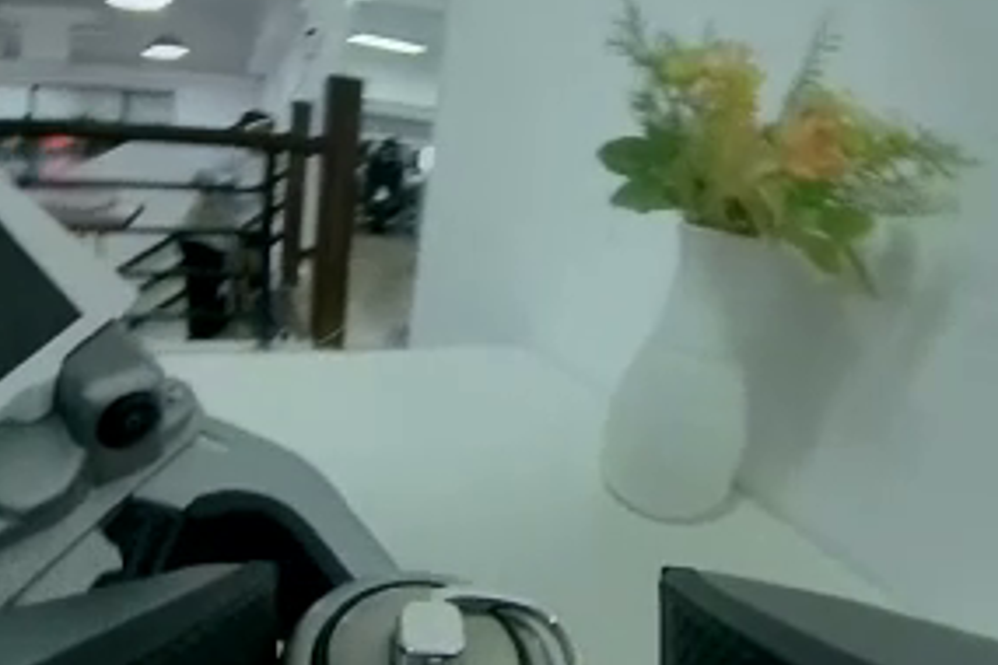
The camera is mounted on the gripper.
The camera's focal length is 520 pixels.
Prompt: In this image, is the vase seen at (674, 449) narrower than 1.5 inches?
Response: No.

